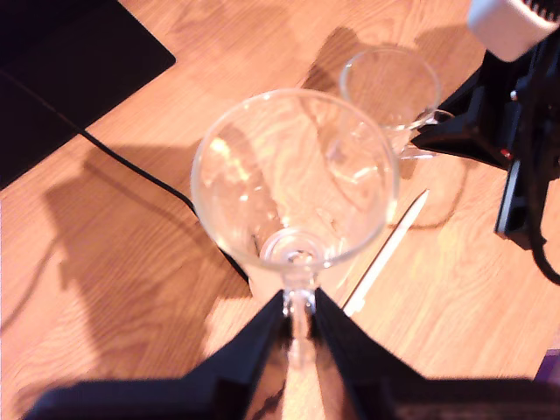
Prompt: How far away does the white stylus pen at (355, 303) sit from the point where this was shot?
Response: 12.9 in

